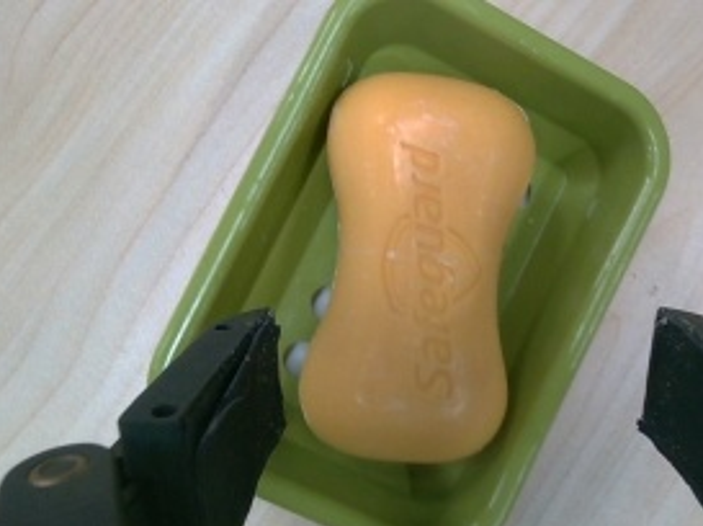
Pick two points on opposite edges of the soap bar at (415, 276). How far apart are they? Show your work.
Physical size ≈ 8.9 cm
Endpoints: (394, 459), (439, 75)
Apparent size = √((439 − 394)² + (459 − 75)²) = 387 px
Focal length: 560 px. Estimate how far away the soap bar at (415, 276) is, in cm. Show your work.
Distance from the camera = focal length × physical size ÷ apparent size = 560 × 8.9 ÷ 387 = 12.9 cm
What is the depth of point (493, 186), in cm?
12.5
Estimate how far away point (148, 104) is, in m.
0.157
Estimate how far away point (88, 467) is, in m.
0.064
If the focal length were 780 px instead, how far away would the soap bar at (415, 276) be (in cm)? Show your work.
Distance from the camera = focal length × physical size ÷ apparent size = 780 × 8.9 ÷ 387 = 17.9 cm
